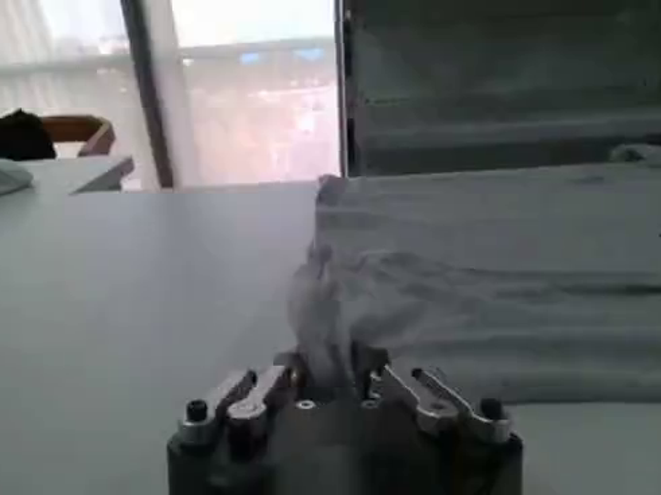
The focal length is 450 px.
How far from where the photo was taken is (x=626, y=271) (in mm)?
281

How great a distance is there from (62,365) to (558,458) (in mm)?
240

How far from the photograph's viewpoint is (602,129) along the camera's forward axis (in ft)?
3.295

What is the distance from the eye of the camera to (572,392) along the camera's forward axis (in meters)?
0.203

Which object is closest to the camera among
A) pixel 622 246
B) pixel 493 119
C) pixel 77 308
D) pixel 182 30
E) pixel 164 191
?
pixel 77 308

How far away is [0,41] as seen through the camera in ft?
5.069

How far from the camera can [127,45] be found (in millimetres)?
1535

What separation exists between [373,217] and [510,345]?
0.189 m

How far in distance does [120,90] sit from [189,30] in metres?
0.355

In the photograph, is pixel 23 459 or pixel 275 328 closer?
pixel 23 459

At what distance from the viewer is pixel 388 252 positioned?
1.070 feet

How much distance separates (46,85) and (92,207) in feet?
4.952

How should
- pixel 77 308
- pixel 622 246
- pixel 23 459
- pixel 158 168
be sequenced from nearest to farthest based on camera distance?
1. pixel 23 459
2. pixel 77 308
3. pixel 622 246
4. pixel 158 168

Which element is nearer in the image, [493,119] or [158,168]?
[493,119]

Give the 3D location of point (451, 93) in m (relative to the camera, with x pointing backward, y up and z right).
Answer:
(-1.353, 0.460, 0.359)

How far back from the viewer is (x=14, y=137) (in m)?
1.394

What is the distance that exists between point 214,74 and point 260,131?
24.9cm

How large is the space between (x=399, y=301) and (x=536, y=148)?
1.280 m

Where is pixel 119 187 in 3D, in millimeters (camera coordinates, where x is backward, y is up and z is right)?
(-647, 90, -318)

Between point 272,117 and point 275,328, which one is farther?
point 272,117

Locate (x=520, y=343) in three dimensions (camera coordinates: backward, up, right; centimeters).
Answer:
(-22.9, -4.9, 9.5)

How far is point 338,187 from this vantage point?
466mm

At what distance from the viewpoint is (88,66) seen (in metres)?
1.573
